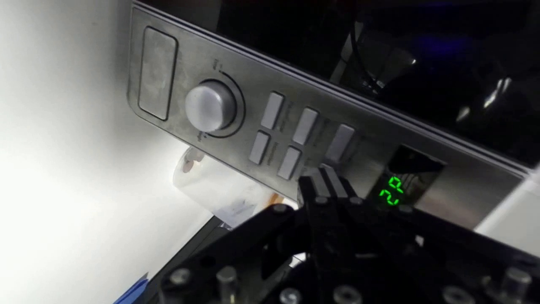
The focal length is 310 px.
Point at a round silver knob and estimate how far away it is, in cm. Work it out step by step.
Pixel: (209, 106)
Edges: (196, 86), (224, 128)
Apparent size = √((224 - 196)² + (128 - 86)²) = 50 px
True size ≈ 3.2 cm
Distance from the camera = focal length · true size / apparent size = 310 · 3.2 / 50 = 19.8 cm
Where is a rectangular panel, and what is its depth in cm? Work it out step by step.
Pixel: (157, 74)
Edges: (153, 115), (160, 31)
Apparent size = √((160 - 153)² + (115 - 31)²) = 84 px
True size ≈ 6.4 cm
Distance from the camera = focal length · true size / apparent size = 310 · 6.4 / 84 = 23.6 cm
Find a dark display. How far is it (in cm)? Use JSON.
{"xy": [400, 171], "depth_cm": 17.2}
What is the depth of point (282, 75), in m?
0.180
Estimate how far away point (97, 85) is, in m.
0.235
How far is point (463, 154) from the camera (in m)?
0.155
